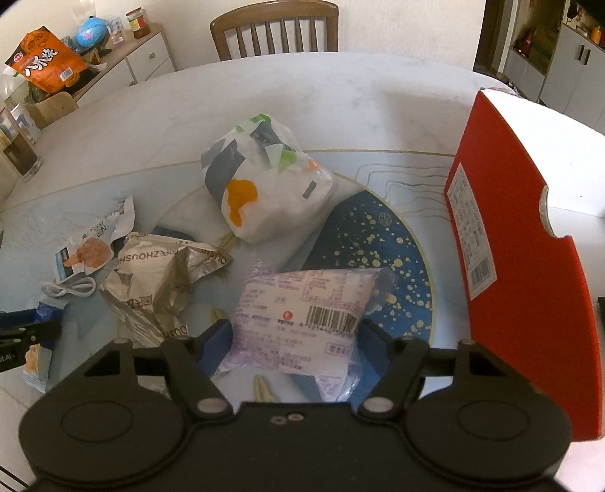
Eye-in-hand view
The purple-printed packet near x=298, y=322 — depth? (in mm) 126 mm
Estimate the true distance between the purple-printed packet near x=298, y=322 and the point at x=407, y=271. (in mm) 108 mm
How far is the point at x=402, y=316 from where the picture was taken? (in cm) 18.0 cm
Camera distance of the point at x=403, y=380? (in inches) 2.6 in
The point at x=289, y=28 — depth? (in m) 0.794 m
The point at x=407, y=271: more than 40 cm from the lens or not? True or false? false
